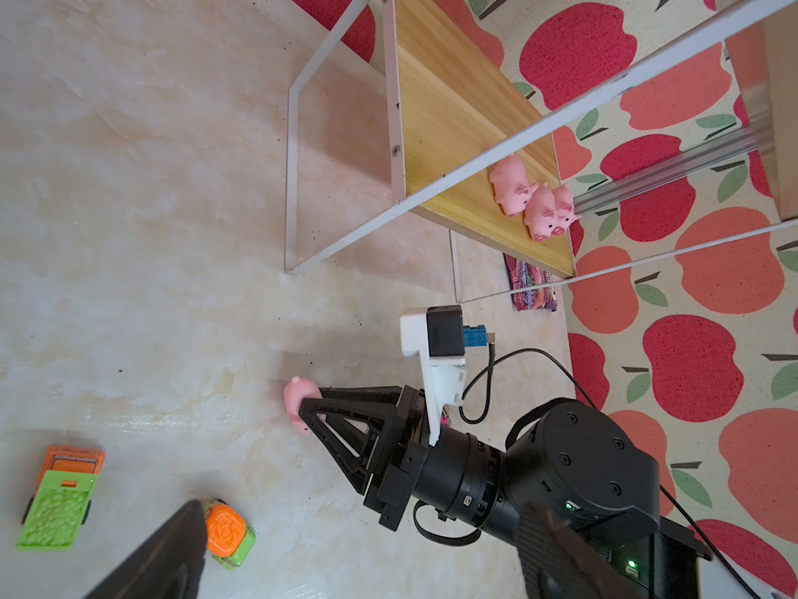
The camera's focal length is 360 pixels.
[request] What's the left/right, up/down, in/out move that gets the jaws onto the pig @ column 508, row 176?
(A) 131 mm right / 46 mm up / 267 mm forward (B) 131 mm left / 46 mm down / 267 mm forward (C) 131 mm right / 46 mm down / 267 mm forward (D) 131 mm left / 46 mm up / 267 mm forward
[reply] A
